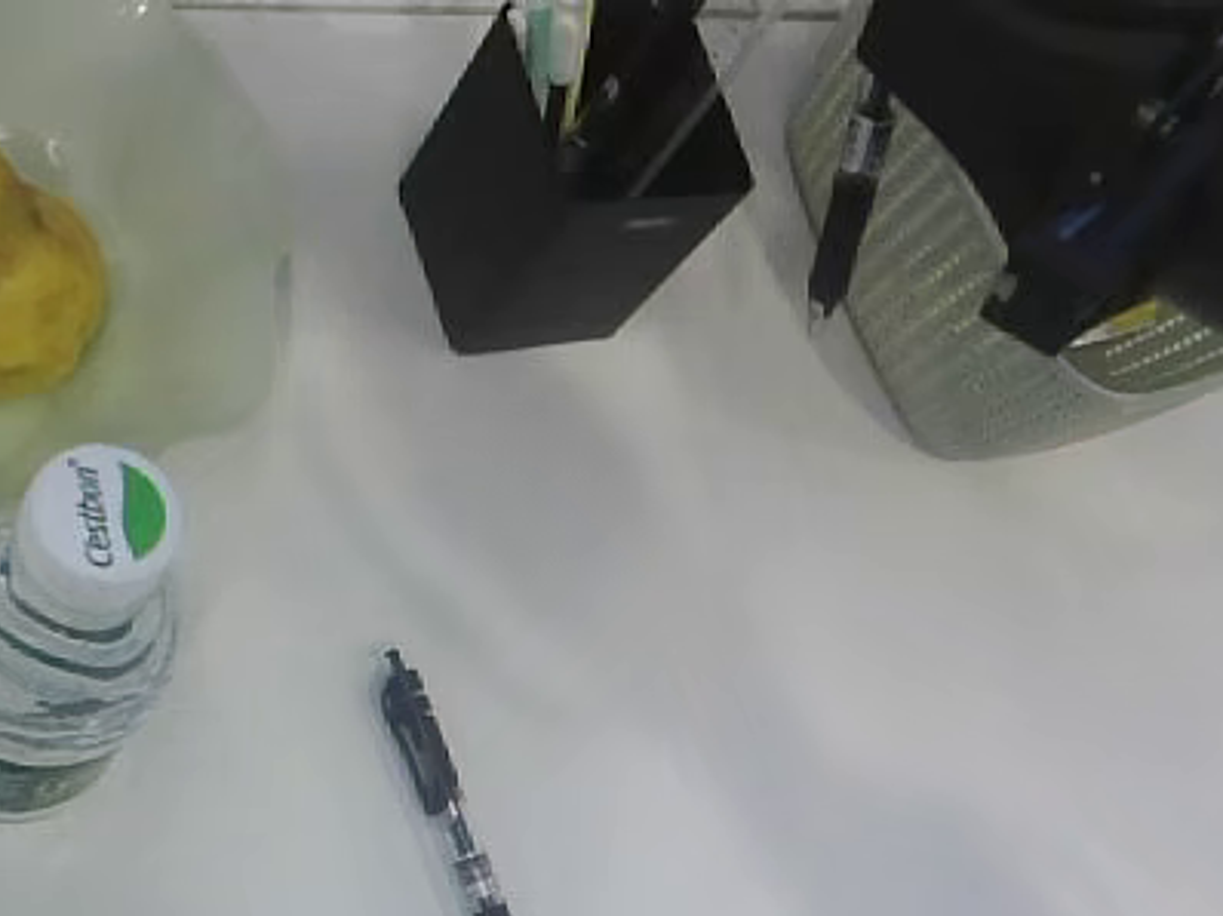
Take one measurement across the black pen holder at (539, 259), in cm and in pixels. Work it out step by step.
Actual size ≈ 10.0 cm
Opposite edges: (430, 129), (670, 273)
Size in the image = √((670 - 430)² + (273 - 129)²) = 280 px
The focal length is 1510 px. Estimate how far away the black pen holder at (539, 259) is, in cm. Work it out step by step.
Depth = focal length · actual size / size in the image = 1510 · 10.0 / 280 = 53.9 cm
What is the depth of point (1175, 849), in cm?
64.1
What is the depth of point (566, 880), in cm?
52.5
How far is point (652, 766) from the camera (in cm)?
55.2
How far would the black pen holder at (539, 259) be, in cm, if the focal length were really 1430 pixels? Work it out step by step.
Depth = focal length · actual size / size in the image = 1430 · 10.0 / 280 = 51.1 cm
